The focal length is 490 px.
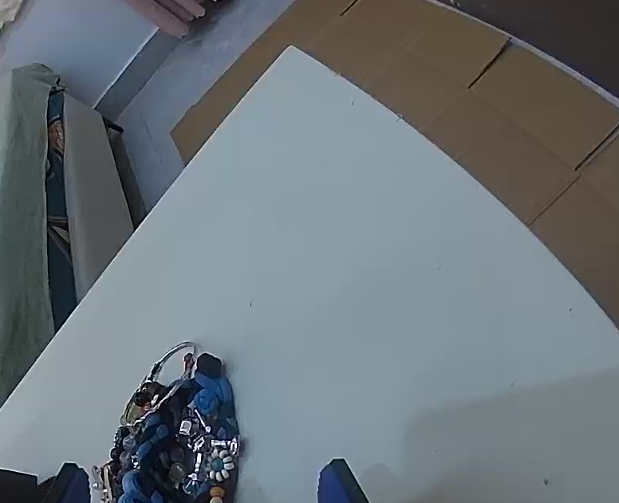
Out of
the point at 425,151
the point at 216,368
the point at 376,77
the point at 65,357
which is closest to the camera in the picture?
the point at 425,151

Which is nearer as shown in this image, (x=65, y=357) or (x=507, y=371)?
(x=507, y=371)

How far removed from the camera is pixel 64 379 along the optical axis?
0.997 feet

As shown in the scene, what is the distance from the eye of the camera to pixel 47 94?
1299 mm

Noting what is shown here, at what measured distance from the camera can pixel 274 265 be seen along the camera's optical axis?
0.218 metres

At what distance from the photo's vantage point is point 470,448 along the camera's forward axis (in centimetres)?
13.2

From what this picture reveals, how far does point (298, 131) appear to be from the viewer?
245mm

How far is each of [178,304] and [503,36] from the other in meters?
0.787

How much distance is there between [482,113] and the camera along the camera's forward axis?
73.6 centimetres

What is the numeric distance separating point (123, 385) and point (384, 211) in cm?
17.5

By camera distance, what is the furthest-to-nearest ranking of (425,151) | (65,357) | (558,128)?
(558,128)
(65,357)
(425,151)

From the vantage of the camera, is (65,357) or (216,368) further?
(65,357)

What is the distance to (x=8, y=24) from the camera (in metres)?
1.308

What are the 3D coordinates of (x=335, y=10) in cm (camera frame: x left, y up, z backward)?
(-9.1, 59.4, -110.9)

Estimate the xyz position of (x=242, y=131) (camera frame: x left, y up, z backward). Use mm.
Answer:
(36, 70, -278)

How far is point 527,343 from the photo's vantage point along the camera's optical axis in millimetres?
135

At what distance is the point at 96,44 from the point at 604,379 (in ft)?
5.878

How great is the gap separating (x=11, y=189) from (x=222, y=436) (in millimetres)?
809

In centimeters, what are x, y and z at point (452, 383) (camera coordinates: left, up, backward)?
(-4.6, -3.9, -14.5)

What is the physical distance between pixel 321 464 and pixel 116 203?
1045 millimetres

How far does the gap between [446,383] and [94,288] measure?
0.865 ft

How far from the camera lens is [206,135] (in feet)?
4.002
